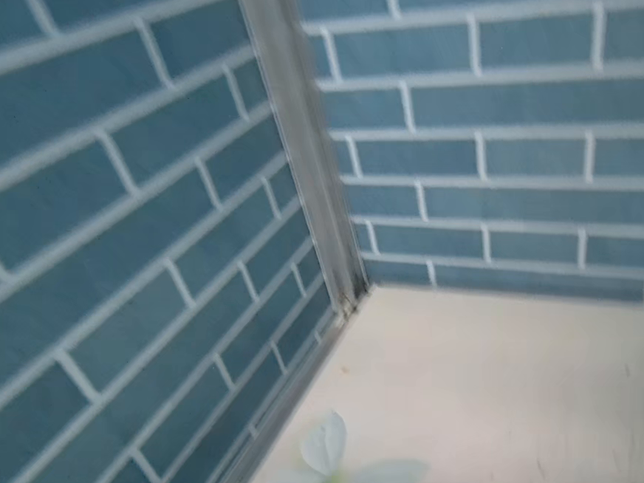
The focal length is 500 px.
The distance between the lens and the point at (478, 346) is 0.403 metres.
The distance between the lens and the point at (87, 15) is 0.344 metres.
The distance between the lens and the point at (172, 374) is 0.388 metres.
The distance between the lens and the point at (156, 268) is 0.379 metres.
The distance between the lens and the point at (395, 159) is 0.488 metres.
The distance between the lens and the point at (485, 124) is 0.433 metres.
